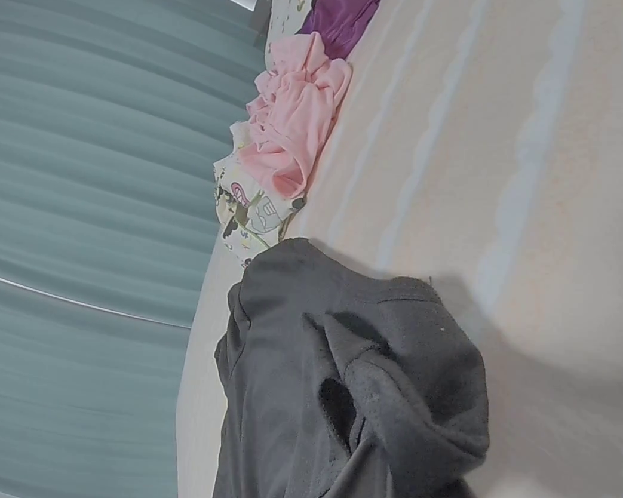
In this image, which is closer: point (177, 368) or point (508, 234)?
Looks like point (508, 234).
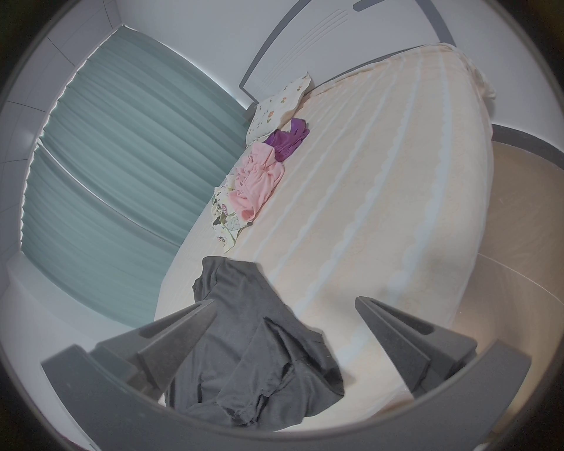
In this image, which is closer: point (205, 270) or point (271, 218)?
Looks like point (271, 218).
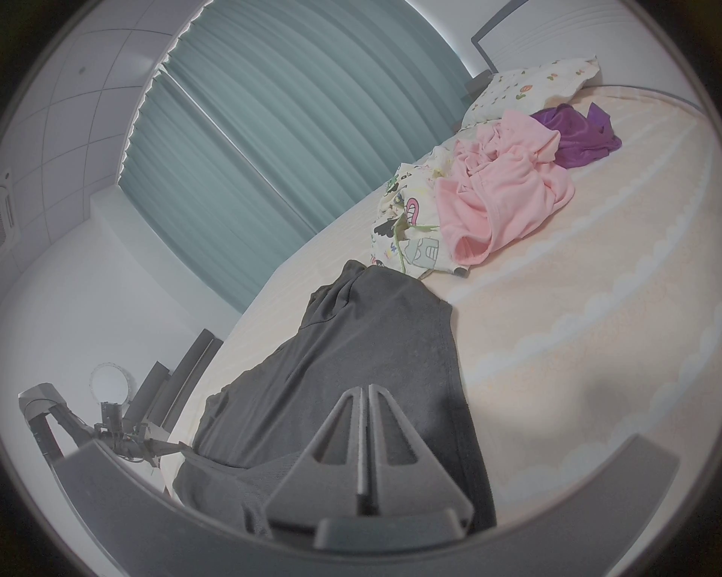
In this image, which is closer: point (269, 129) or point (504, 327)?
Looks like point (504, 327).
